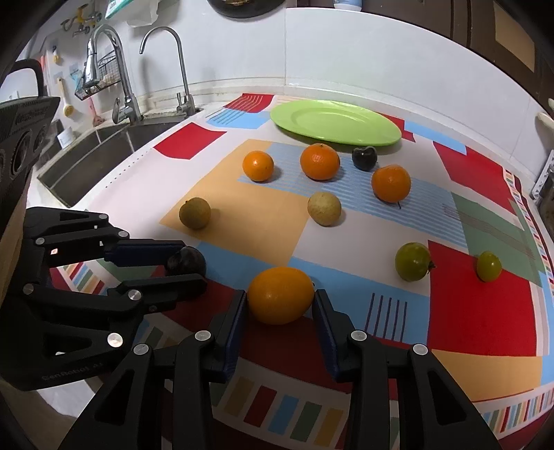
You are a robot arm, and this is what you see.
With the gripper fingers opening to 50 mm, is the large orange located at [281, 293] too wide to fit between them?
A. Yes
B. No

B. No

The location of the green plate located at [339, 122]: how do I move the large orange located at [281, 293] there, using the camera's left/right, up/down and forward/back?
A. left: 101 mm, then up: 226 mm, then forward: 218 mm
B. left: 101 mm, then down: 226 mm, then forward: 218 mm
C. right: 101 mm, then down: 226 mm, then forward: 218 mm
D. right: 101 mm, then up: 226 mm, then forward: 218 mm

D. right: 101 mm, then up: 226 mm, then forward: 218 mm

